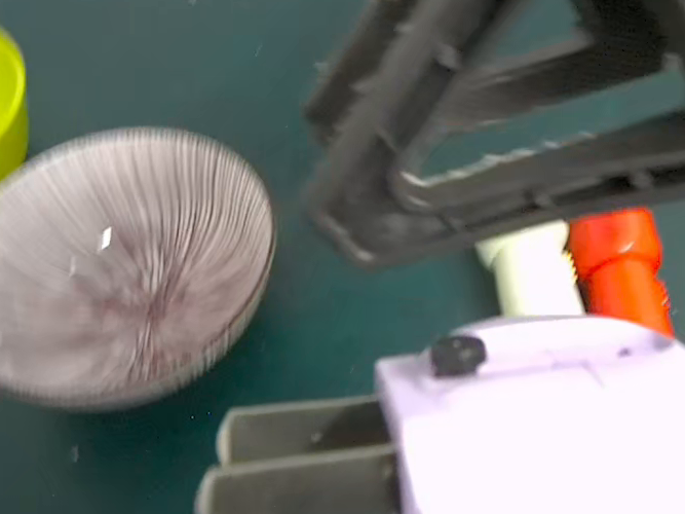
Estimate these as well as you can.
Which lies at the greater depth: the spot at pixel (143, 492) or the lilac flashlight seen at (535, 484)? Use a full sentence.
Looking at the spot at pixel (143, 492) and the lilac flashlight seen at (535, 484), the one further back is the spot at pixel (143, 492).

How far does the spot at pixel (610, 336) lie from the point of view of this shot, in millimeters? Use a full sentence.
The camera is separated from the spot at pixel (610, 336) by 83 mm.

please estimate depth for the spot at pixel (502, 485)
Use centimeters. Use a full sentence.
Relative to the camera, the spot at pixel (502, 485) sits at a depth of 7.0 cm.

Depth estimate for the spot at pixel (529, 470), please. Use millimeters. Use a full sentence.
From where the picture was taken, the spot at pixel (529, 470) is about 70 mm away.

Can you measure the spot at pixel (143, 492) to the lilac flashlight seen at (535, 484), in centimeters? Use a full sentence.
The spot at pixel (143, 492) and the lilac flashlight seen at (535, 484) sit about 26.5 cm from each other.

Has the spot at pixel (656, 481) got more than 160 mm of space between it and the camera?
No

